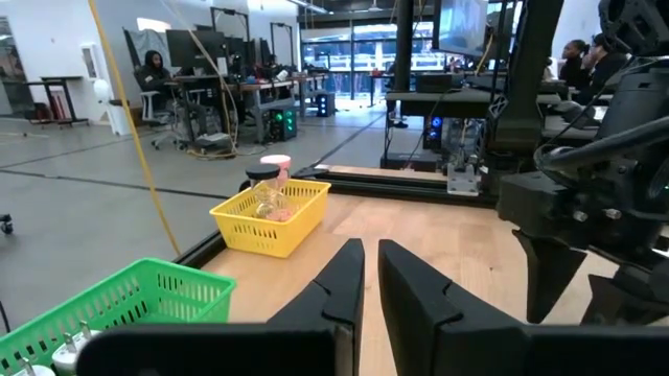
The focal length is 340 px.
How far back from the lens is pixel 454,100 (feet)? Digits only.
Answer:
3.0
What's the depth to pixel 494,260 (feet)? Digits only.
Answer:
1.3
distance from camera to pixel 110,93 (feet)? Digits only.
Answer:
16.6
